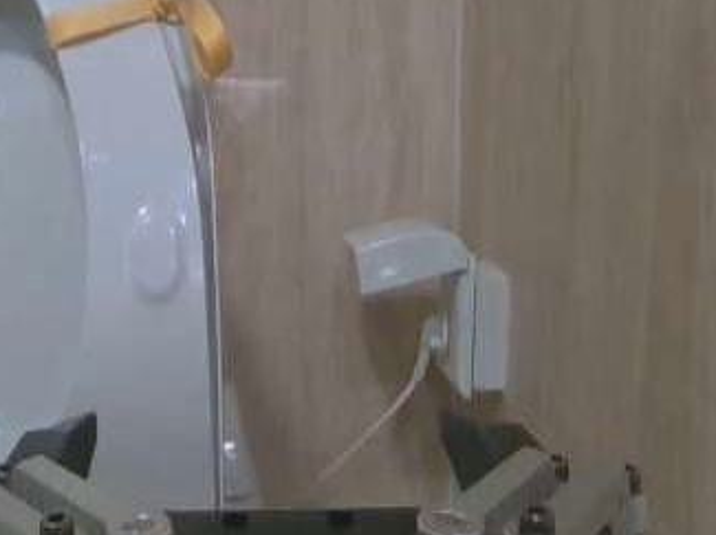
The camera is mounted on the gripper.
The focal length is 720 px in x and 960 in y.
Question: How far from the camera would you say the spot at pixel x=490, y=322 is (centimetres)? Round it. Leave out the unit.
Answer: 72

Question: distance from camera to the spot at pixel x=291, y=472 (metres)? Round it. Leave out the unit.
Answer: 0.82

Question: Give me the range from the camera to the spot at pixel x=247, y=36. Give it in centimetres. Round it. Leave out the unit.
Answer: 80

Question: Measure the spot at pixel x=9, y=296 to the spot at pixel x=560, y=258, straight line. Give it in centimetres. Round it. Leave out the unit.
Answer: 45

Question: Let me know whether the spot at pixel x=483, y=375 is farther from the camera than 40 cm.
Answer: yes

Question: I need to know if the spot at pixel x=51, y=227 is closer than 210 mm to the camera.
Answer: no

